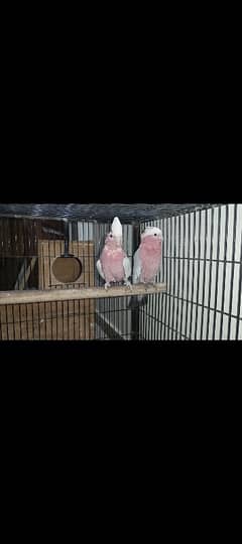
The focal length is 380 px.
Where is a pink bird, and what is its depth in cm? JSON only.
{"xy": [147, 259], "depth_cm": 147.3}
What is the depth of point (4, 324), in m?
1.792
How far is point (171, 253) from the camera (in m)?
1.540
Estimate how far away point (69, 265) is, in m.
1.753
